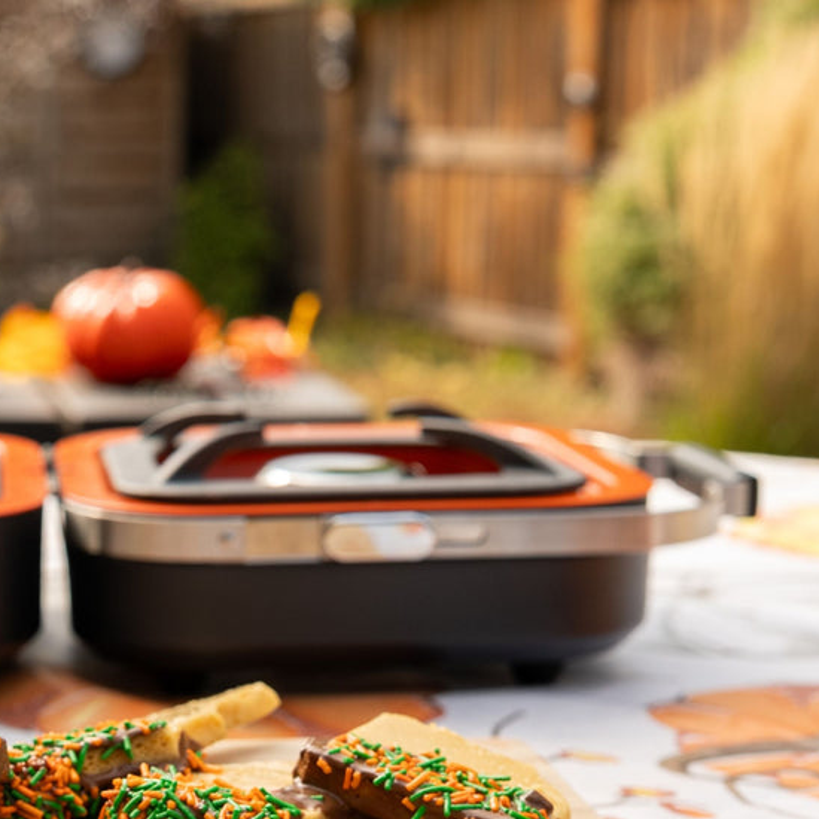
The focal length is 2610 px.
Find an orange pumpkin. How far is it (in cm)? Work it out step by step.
Location: (130, 322)
Edges: (54, 314), (197, 328)
Span in the image = √((197 - 54)² + (328 - 314)²) = 144 px
Physical span ≈ 11.4 cm
Depth = focal length × physical span / span in the image = 2610 × 11.4 / 144 = 206.6 cm
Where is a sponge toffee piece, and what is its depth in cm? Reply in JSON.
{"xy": [434, 801], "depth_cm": 87.0}
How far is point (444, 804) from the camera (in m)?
0.869
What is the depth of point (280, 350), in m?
2.217
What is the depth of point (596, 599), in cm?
115.0
